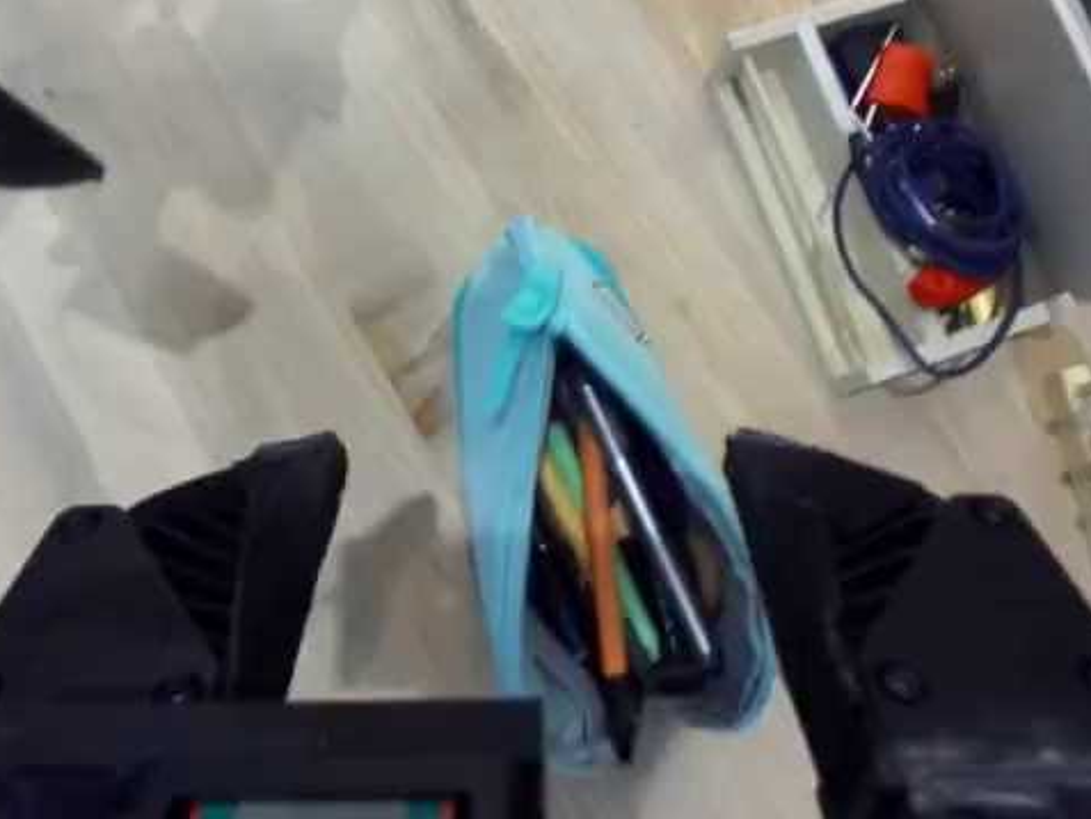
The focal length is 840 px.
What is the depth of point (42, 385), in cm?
39.5
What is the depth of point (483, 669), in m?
0.386
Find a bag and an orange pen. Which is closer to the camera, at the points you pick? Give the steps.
Bag: pixel (543, 307), depth ≈ 31.0 cm
Orange pen: pixel (593, 456), depth ≈ 37.1 cm
Depths: 31.0 < 37.1
Answer: bag
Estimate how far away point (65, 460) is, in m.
0.389
